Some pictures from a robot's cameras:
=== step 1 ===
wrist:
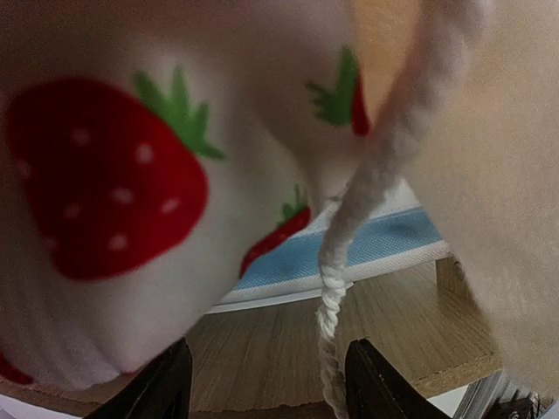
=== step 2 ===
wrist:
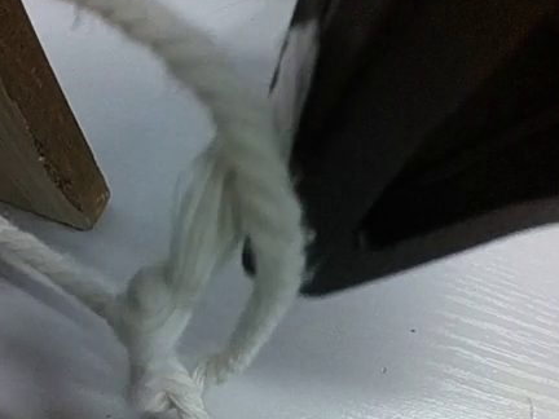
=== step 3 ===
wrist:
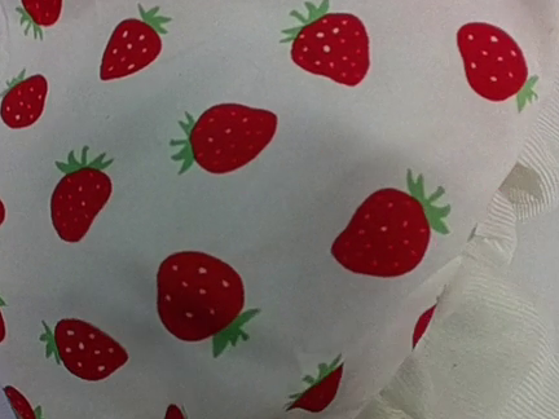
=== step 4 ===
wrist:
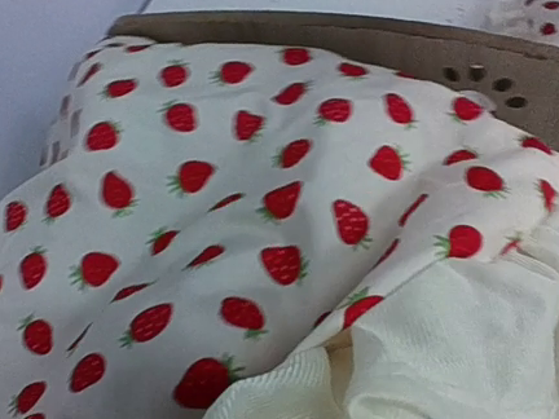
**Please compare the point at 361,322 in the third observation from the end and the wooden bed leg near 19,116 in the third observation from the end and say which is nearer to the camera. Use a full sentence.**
Comparing how far the point at 361,322 in the third observation from the end and the wooden bed leg near 19,116 in the third observation from the end are from the camera, the nearer is the wooden bed leg near 19,116 in the third observation from the end.

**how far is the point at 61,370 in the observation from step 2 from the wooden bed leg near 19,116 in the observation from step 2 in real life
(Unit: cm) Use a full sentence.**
Taking depth into account, the wooden bed leg near 19,116 in the observation from step 2 and the point at 61,370 in the observation from step 2 are 6.9 cm apart.

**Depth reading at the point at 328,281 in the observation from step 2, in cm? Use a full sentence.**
The camera is separated from the point at 328,281 in the observation from step 2 by 6.2 cm.

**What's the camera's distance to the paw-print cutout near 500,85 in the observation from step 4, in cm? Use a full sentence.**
The paw-print cutout near 500,85 in the observation from step 4 appears at a camera distance of 23.5 cm.

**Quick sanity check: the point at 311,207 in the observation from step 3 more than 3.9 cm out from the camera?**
yes

